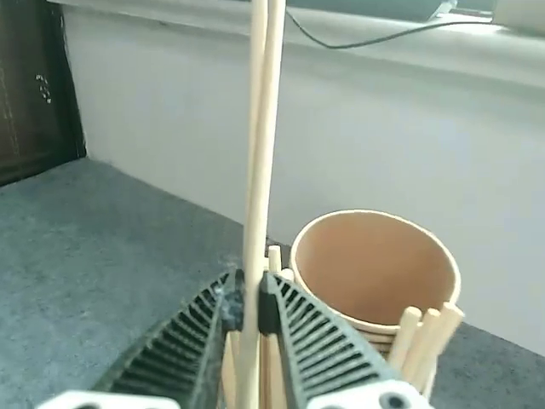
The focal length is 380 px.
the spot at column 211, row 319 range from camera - 10.1 centimeters
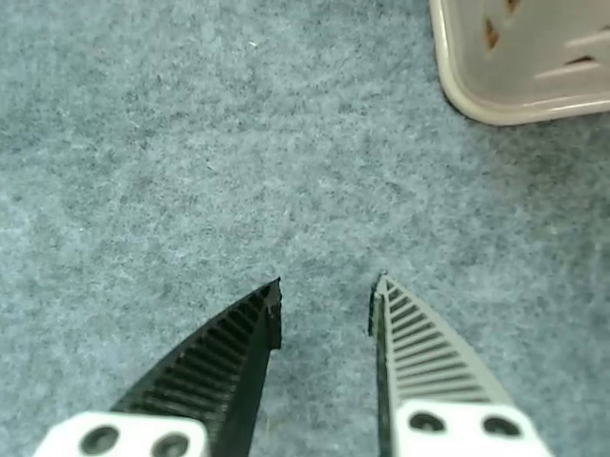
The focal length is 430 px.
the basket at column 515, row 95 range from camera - 11.4 centimeters
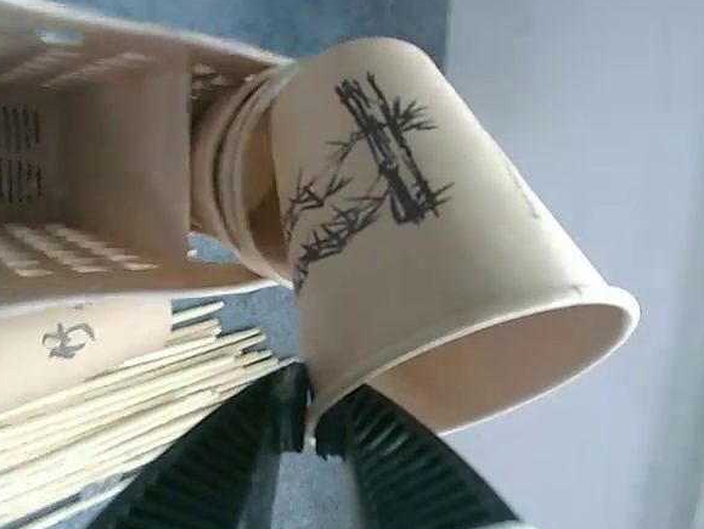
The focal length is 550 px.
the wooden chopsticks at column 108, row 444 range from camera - 33.7 centimeters
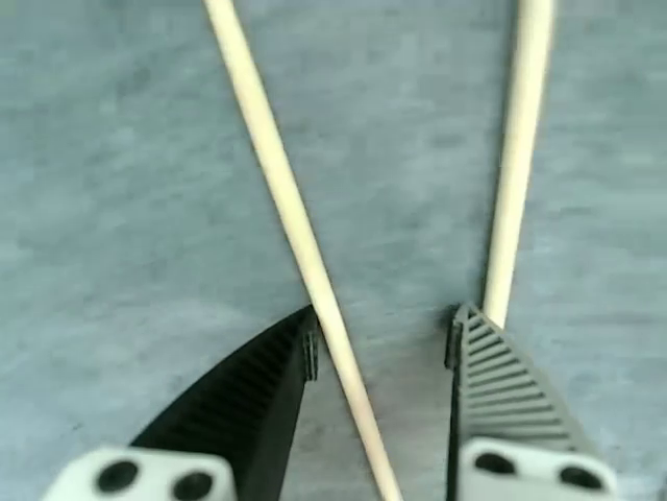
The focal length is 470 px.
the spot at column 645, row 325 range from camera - 11.7 centimeters
